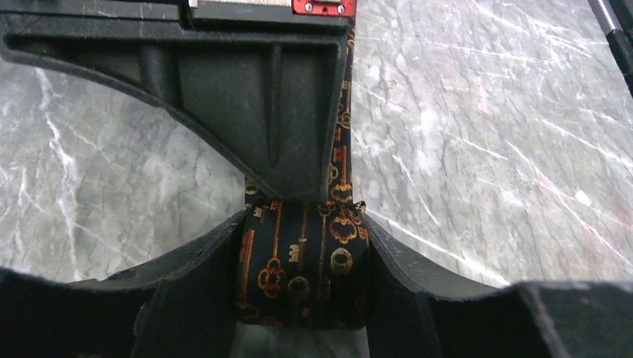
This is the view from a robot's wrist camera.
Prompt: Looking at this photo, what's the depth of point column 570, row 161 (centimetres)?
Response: It's roughly 20.7 cm from the lens.

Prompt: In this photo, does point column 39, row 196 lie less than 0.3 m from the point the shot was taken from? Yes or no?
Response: Yes

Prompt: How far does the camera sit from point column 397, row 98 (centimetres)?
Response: That's 20.7 cm.

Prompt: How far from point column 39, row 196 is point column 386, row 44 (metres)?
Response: It's about 0.221 m.

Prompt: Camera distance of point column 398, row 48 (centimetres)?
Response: 22.9 cm, roughly.

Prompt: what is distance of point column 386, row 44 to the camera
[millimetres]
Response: Close to 229 mm.

